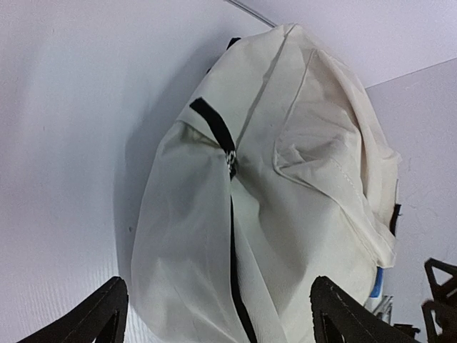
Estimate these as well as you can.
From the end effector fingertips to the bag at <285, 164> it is 0.12 m.
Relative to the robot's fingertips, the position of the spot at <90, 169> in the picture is higher.
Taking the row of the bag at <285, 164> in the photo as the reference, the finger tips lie below it.
